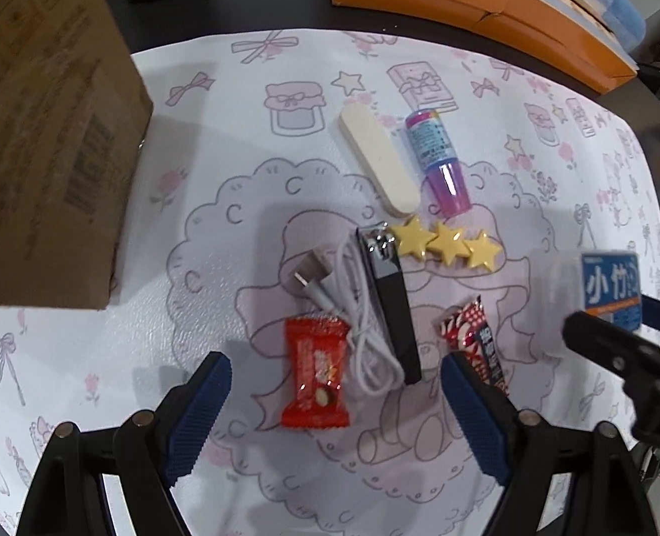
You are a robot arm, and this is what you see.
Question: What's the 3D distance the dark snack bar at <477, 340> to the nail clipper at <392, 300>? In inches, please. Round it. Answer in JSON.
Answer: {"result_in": 2}

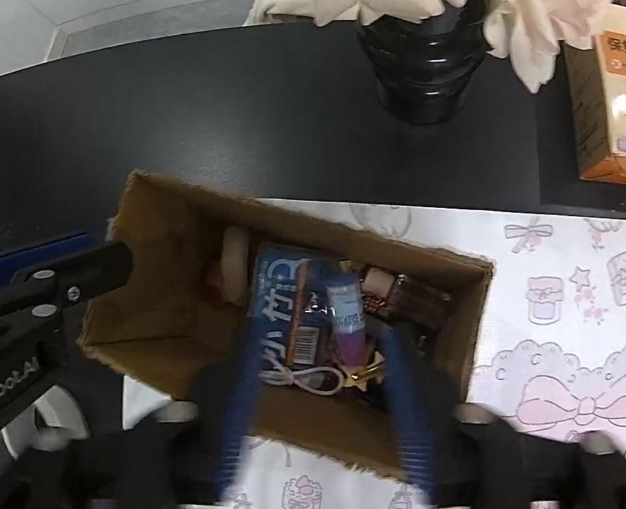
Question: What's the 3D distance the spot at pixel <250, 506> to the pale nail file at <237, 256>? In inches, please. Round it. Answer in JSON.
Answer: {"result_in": 8}

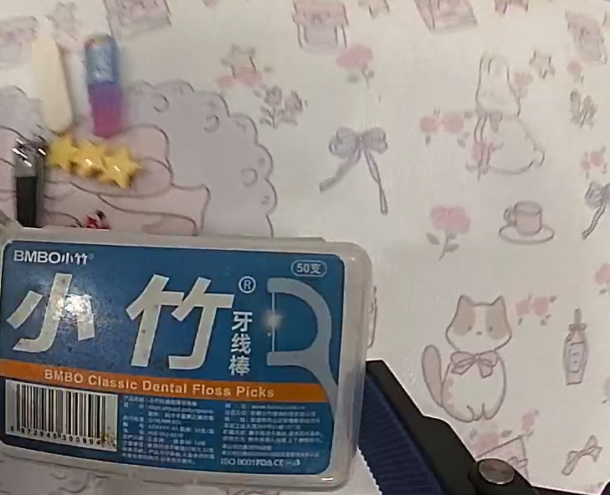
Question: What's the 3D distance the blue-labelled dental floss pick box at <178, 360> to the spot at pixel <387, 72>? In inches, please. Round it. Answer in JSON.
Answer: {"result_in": 9}

